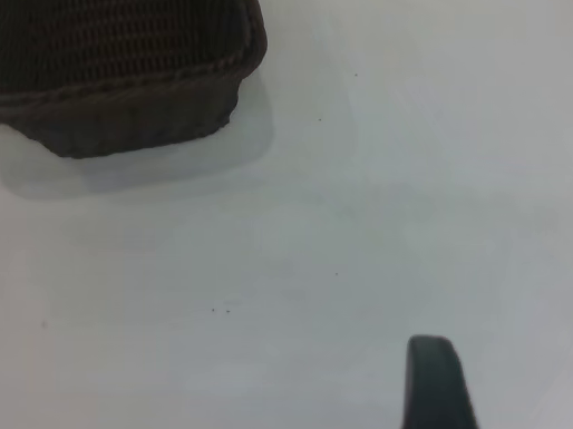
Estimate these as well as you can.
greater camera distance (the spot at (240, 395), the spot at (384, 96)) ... the spot at (384, 96)
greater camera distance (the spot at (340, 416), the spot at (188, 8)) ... the spot at (188, 8)
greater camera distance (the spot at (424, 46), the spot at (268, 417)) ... the spot at (424, 46)
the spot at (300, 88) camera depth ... 54.7 cm
